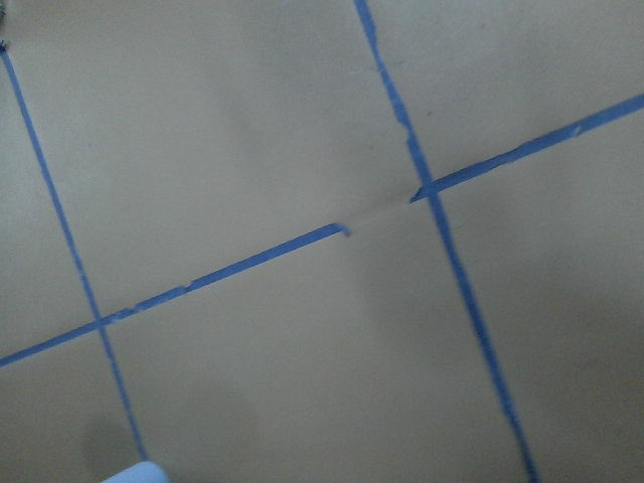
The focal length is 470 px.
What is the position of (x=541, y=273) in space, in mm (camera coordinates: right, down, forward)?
(171, 26, 363)

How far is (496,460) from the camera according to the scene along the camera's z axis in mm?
388

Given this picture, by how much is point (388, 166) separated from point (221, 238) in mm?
181

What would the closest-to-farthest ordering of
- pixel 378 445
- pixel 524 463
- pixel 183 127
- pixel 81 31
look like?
pixel 524 463 < pixel 378 445 < pixel 183 127 < pixel 81 31

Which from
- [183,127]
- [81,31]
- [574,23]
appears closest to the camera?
[574,23]

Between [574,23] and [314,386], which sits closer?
[574,23]

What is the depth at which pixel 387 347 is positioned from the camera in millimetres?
413

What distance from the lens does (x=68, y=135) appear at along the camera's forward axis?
52.3cm

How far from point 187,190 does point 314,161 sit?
141mm

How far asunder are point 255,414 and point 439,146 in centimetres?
31.3

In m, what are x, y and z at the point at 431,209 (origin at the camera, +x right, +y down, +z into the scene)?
(0.090, -0.025, 0.389)

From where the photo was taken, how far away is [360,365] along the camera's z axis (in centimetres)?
42.4

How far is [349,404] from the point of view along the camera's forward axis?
431 mm

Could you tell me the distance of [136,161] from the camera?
49.3cm

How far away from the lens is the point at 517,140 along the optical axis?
36.1 cm

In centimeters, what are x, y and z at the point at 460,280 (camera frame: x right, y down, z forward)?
(11.4, 3.3, 38.6)

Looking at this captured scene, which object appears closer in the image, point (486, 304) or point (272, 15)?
point (486, 304)

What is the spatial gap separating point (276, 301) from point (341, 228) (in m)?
0.098

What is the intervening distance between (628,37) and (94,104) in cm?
50.0

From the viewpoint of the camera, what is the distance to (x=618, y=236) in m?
0.343

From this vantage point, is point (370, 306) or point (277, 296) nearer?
point (370, 306)

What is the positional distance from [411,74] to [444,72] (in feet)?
0.088

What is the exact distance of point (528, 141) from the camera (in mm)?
359
